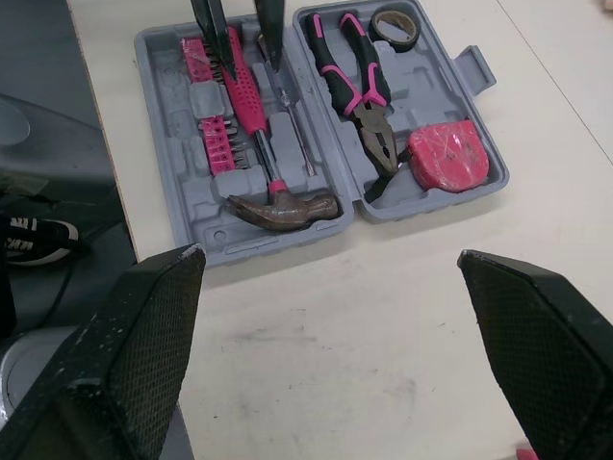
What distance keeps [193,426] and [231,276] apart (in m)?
0.093

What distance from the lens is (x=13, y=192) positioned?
359mm

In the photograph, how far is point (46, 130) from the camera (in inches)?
14.74

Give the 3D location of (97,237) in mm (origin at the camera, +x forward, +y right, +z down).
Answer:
(939, -521, 19)

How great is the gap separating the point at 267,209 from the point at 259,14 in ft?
0.382

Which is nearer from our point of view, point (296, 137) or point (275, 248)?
point (275, 248)

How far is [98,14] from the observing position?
320 mm

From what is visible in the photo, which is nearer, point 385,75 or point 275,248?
point 275,248

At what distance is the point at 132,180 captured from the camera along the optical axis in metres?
0.271

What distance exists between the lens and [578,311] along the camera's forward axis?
6.5 cm

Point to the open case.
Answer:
(191,240)

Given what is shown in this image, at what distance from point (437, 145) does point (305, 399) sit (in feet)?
0.657

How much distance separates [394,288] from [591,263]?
0.160 metres

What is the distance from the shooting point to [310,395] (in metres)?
0.236

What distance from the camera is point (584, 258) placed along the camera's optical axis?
0.942 feet

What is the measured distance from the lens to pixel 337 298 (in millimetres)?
257

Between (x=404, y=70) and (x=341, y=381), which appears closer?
(x=341, y=381)

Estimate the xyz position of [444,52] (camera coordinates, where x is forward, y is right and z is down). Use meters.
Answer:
(0.313, 0.114, -0.148)
